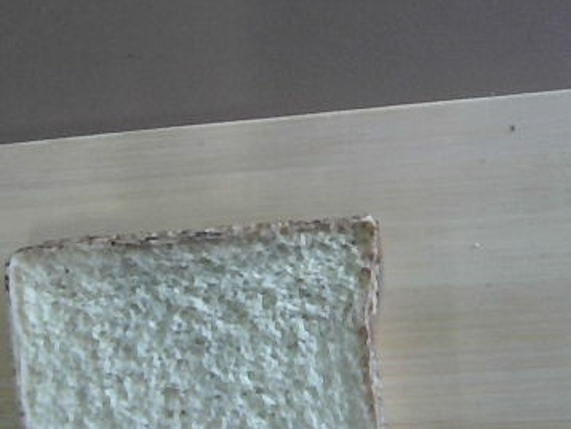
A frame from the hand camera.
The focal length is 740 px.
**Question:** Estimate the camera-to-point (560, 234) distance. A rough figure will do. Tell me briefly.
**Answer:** From where the picture was taken, point (560, 234) is about 0.21 meters away.

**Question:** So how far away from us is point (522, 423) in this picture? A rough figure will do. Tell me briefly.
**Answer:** The z-distance from the camera to point (522, 423) is 0.21 meters.

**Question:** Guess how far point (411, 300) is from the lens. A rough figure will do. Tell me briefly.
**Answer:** Looking through the camera, point (411, 300) is about 0.22 meters away.

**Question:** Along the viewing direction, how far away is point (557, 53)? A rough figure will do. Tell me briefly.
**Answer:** From where the picture was taken, point (557, 53) is about 0.23 meters away.

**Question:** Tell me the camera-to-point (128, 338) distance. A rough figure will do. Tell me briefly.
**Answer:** The distance between the lens and point (128, 338) is 0.22 meters.

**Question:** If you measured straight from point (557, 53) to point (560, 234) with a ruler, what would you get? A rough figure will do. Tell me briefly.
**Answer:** Straight-line distance, point (557, 53) to point (560, 234): 0.06 meters.

